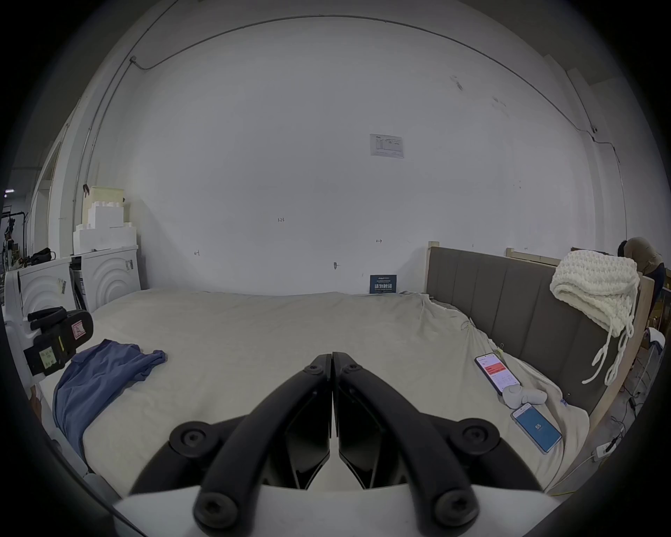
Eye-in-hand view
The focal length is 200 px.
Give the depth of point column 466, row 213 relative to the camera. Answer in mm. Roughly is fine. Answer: 1198mm.
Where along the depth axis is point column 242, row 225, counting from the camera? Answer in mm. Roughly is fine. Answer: 1178mm.
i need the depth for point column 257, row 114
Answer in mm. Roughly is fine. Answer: 1044mm.
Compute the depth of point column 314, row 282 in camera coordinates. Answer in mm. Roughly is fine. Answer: 1250mm.
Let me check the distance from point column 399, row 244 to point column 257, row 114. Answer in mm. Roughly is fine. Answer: 1343mm.
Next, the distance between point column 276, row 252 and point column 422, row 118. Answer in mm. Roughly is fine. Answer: 1407mm.
